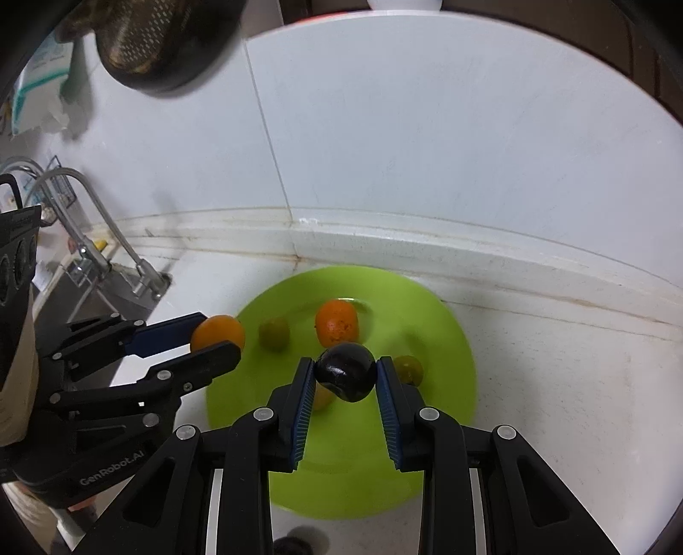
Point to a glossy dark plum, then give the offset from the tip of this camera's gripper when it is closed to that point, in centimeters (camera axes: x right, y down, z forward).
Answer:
[345,377], offset (-0.1, -0.2, -2.4)

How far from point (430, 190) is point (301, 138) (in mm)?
122

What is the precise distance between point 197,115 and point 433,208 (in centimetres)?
25.8

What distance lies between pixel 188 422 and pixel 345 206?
0.259 metres

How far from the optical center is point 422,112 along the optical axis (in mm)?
156

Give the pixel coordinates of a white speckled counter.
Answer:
(576, 384)

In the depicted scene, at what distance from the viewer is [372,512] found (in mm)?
125

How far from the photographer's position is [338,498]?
0.447 ft

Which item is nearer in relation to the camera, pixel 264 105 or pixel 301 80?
pixel 301 80

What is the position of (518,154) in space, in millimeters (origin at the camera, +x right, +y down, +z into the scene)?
(135, -108, 152)

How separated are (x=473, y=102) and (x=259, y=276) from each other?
0.279 m

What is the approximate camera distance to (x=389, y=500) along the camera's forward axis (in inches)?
5.11

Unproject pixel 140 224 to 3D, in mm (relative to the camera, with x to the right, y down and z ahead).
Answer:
(-382, -127, 369)

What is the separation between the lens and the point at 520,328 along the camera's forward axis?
0.212 meters

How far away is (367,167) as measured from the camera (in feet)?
0.683

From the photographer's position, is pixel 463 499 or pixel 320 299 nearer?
pixel 463 499

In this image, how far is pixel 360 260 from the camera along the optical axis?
0.915 feet

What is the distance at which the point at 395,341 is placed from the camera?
0.714 ft

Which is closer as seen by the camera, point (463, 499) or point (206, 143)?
point (463, 499)
